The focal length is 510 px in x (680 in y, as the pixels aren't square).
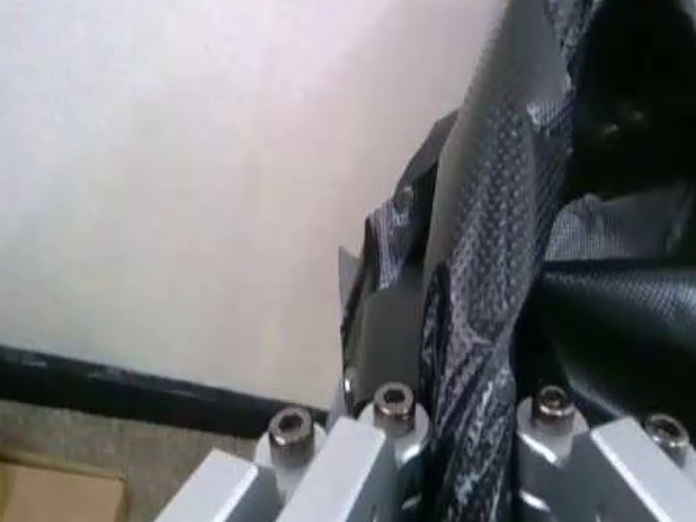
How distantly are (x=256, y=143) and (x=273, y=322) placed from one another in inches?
5.20

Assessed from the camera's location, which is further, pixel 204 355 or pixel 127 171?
pixel 204 355

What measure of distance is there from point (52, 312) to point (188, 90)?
20.2cm

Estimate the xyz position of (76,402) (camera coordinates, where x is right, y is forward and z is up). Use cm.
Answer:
(-24.6, 48.6, -9.7)

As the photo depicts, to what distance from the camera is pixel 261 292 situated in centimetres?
43.5

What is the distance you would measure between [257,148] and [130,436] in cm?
26.4

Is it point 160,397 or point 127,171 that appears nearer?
point 127,171

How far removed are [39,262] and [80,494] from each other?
0.137m

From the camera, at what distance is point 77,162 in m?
0.372

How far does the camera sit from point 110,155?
1.217 ft

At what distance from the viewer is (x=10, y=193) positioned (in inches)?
15.10

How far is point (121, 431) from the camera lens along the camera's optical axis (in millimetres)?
497

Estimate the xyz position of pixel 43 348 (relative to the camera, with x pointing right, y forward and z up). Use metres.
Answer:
(-0.260, 0.461, -0.057)

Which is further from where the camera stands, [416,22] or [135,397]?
[135,397]

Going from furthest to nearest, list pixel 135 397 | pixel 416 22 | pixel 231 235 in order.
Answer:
1. pixel 135 397
2. pixel 231 235
3. pixel 416 22

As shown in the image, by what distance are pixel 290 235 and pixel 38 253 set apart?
19.1cm

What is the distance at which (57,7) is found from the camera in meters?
0.321

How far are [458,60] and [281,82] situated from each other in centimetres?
11.9

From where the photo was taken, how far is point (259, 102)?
13.90 inches

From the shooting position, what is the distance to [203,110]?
13.98 inches

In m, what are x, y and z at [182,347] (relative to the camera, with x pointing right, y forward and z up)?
(-0.144, 0.464, -0.058)

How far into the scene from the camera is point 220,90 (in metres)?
0.348

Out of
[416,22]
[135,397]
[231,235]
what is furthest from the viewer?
[135,397]
